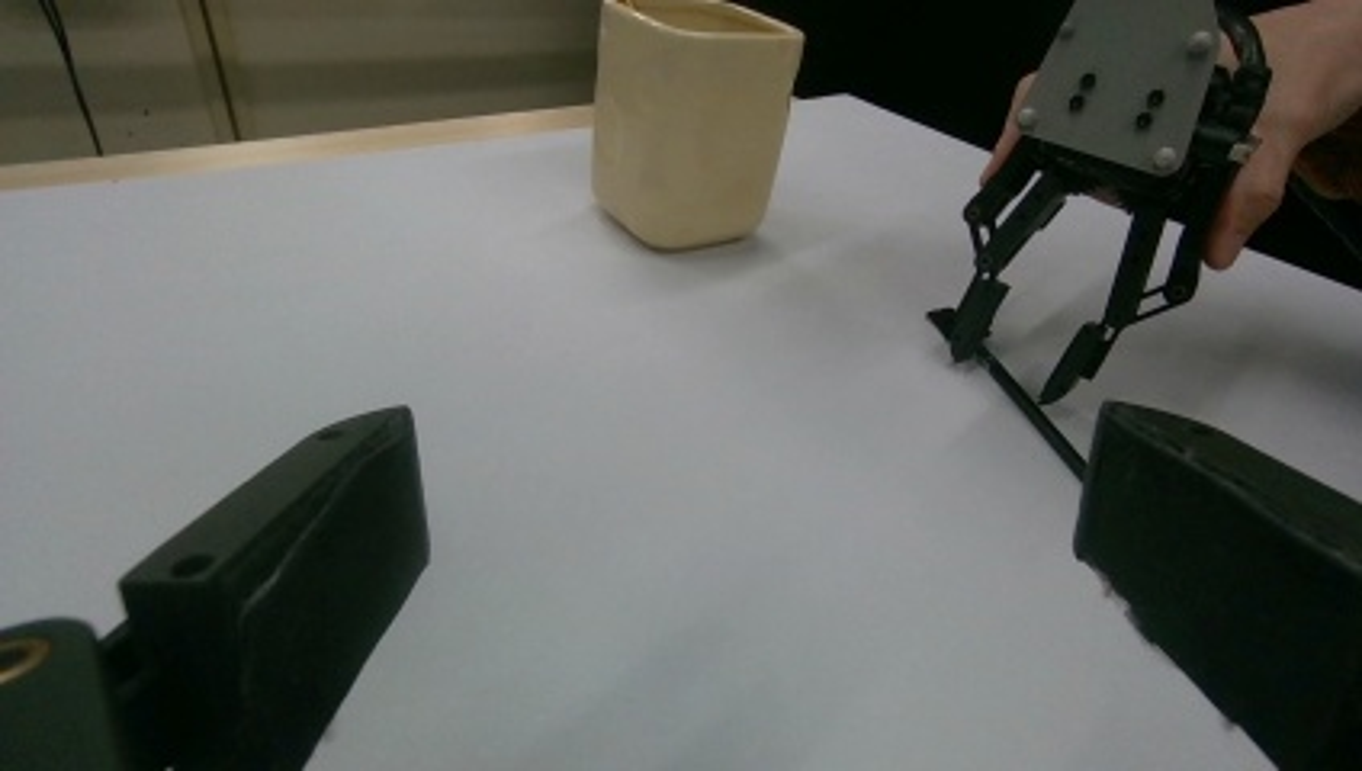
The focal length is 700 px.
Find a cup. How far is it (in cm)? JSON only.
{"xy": [698, 56], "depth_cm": 30.9}
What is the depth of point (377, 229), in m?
0.352
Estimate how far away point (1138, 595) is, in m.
0.081
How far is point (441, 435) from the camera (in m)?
0.244
